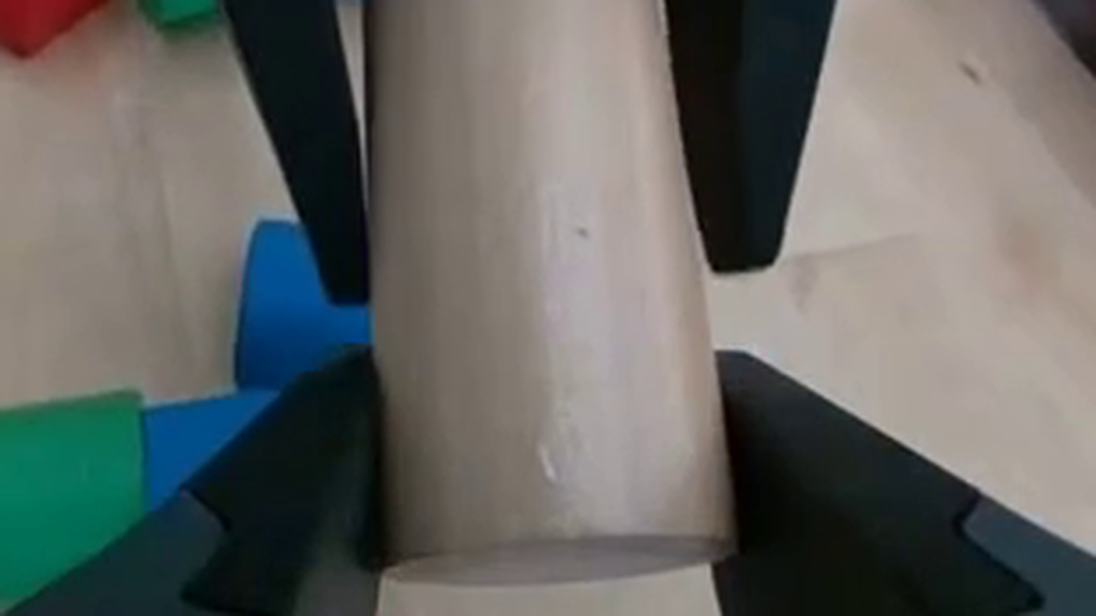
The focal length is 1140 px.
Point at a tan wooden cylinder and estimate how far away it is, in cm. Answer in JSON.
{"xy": [544, 323], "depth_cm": 8.8}
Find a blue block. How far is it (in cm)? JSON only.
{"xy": [295, 330], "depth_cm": 23.0}
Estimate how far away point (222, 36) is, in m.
0.304
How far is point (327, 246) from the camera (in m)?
0.107
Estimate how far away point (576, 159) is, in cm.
9.4
